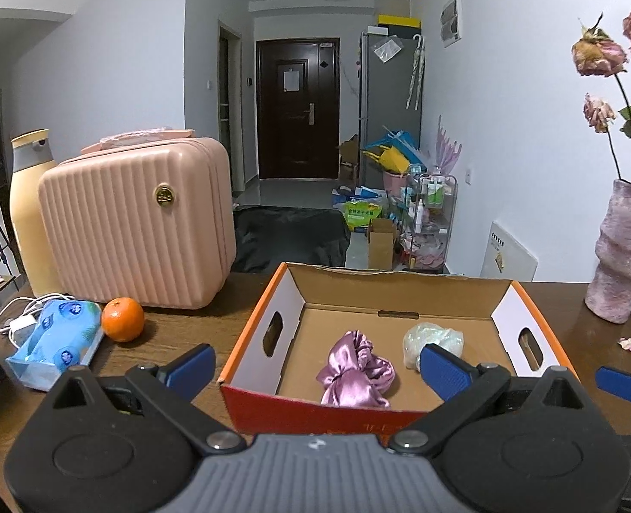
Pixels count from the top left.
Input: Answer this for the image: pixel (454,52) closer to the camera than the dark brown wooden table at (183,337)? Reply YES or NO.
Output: NO
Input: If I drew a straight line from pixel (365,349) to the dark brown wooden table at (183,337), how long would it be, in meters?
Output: approx. 0.242 m
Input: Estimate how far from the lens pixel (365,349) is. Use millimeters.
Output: approx. 316 mm
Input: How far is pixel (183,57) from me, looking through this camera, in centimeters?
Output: approx. 206.7 cm
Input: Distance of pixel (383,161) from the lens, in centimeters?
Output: approx. 255.6 cm
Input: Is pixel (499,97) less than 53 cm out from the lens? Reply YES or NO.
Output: NO
